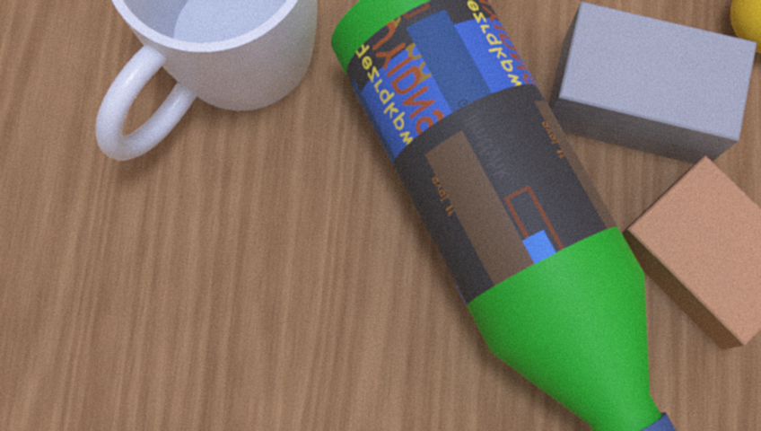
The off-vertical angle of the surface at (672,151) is 0°.
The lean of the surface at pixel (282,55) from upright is 3°.
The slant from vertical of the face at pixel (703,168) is 89°.
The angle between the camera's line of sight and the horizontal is 77°.
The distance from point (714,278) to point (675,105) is 2.8 in.
